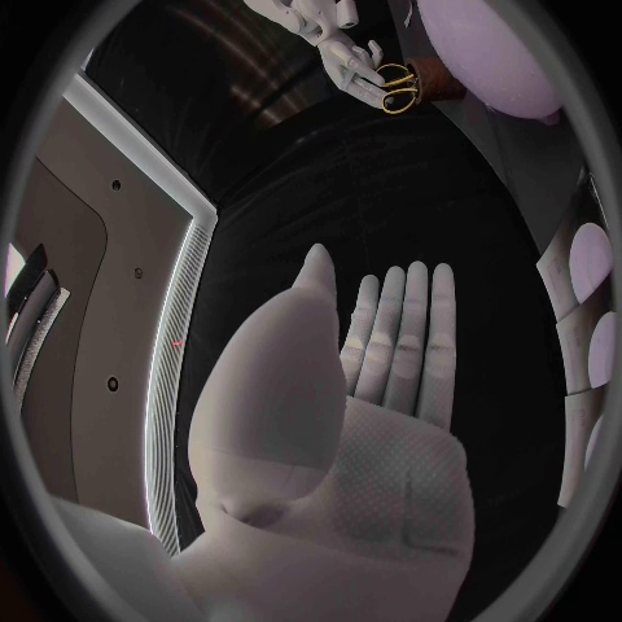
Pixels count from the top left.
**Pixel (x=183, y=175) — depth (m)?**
1.118 m

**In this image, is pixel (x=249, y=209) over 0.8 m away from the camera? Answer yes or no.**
yes

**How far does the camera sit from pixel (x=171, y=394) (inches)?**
40.6 in

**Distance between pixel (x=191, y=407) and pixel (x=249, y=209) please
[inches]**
46.9 in

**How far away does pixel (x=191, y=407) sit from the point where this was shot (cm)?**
94.5 cm

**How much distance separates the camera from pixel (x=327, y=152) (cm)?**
88.4 cm

